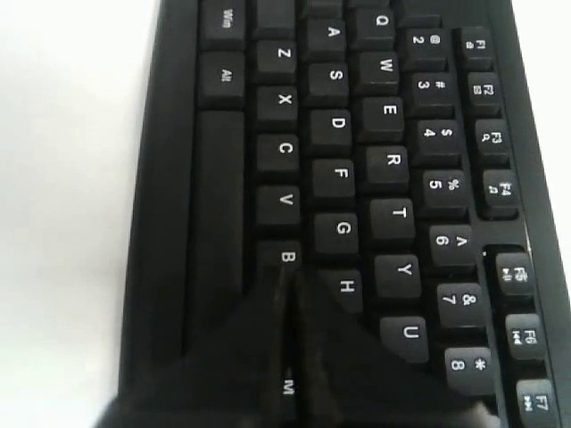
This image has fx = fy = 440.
Operator: How far must I translate sideways so my jaws align with the keyboard @ (339, 125), in mm? Positive means right.
Robot: 18
Operator: How far forward, along the gripper's axis, is the keyboard @ (339, 125) from the tips of the jaws, in mm?
Robot: 53
Operator: How far is the keyboard @ (339, 125) from the tool's pointing line, up or down, in the wrist camera image, in mm? Use signs: + is down.
Robot: -43
